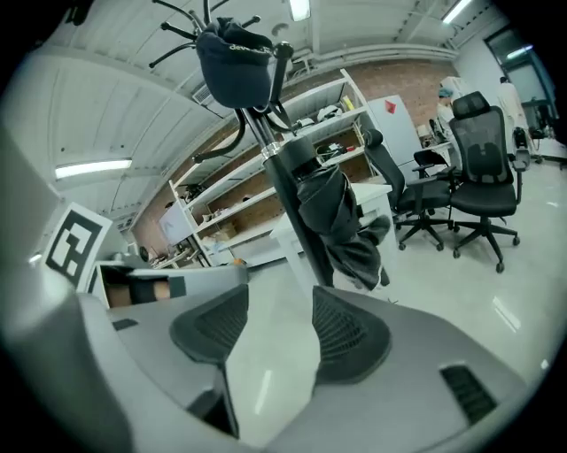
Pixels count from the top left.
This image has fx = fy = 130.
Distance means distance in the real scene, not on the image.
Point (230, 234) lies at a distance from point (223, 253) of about 1.6 feet.
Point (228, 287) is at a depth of 0.3 feet.
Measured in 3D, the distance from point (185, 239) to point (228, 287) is 10.8 feet.
